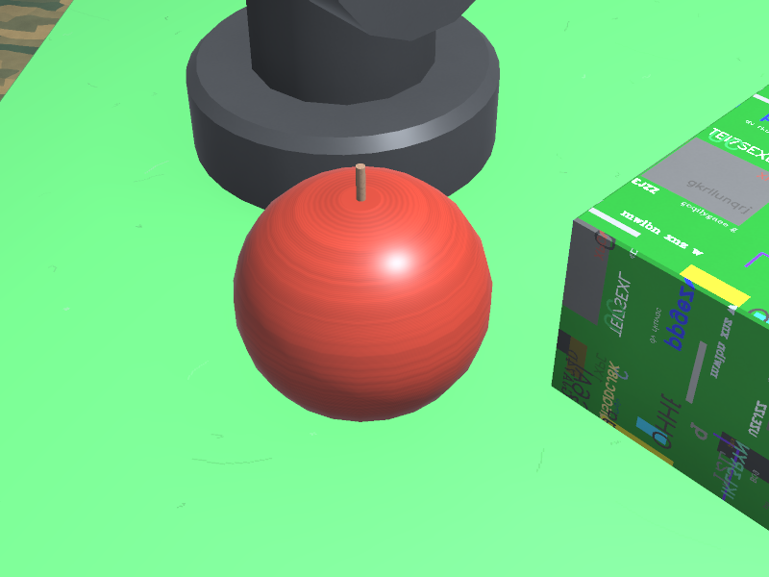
Work out which of the spot at x=221, y=43 and the spot at x=670, y=275 is closer to the camera. spot at x=670, y=275
How far from the camera would you say the spot at x=304, y=210 is? Give it in centimetres. Just the number. 29.9
How much distance separates the camera from the spot at x=607, y=481? Give it in centimetres. Just the number. 31.3
Quick one: depth of the spot at x=36, y=197? Give it in centimetres. Just the number. 40.7
